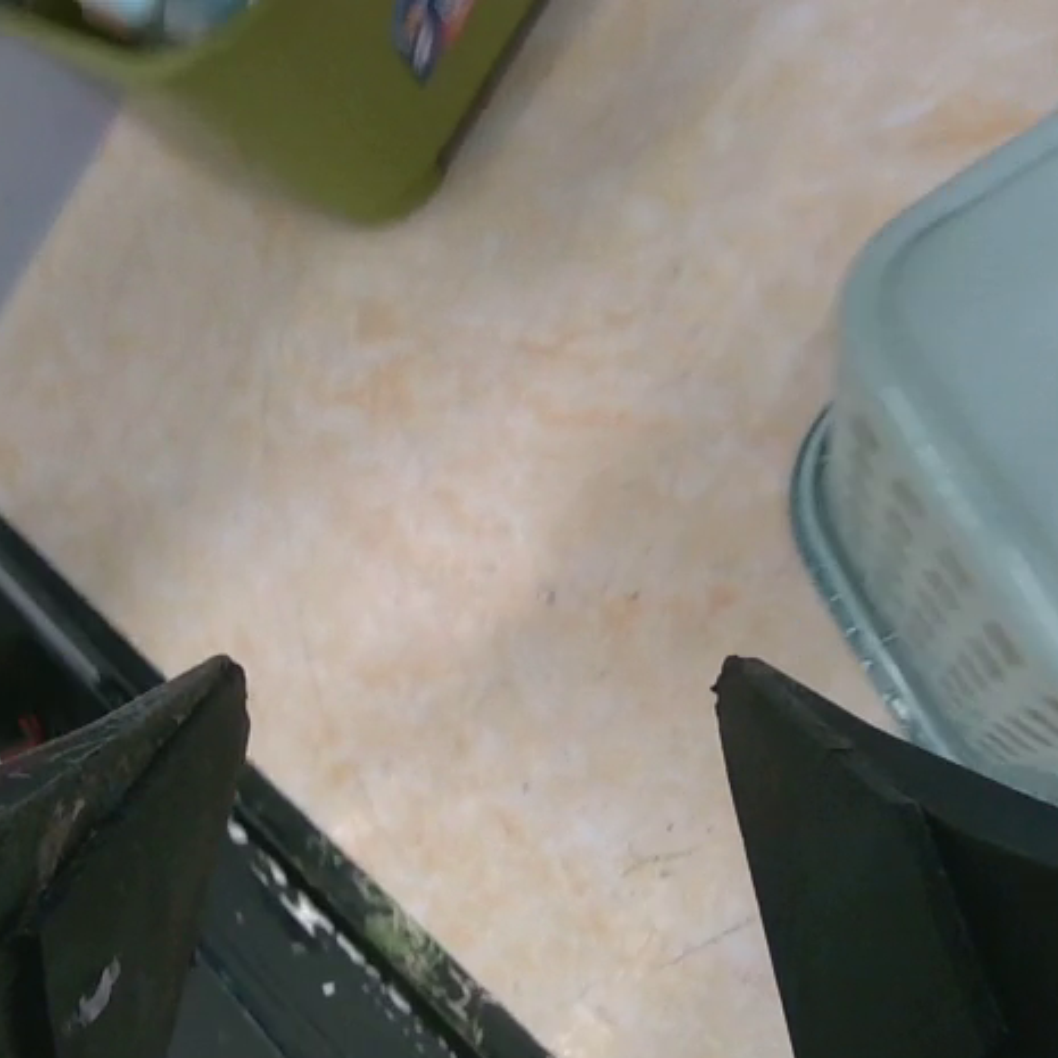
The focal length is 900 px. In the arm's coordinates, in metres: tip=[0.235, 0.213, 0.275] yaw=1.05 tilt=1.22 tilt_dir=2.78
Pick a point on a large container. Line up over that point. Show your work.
Large container: pixel (351, 96)
Going straight down, the gripper lands at: (741, 775)
Gap right in the image ≈ -0.146 m
Gap up in the image ≈ 0.320 m
Image right, in the arm's axes = (cos(yaw), sin(yaw)) = (cos(1.05), sin(1.05)) = (0.498, 0.867)
Image up, in the arm's axes = (-sin(yaw), cos(yaw)) = (-0.867, 0.498)
Move = gap right · image right + gap up · image up = -0.146 · (0.498, 0.867) + 0.320 · (-0.867, 0.498) = (-0.350, 0.033) m
Target = tip + move = (0.235, 0.213) + (-0.350, 0.033) = (-0.115, 0.246) m
Length of the move = √((-0.350)² + 0.033²) = 0.352 m
Lined up to begin with (within 0.02 m)? 0.352 ≥ 0.02, so no
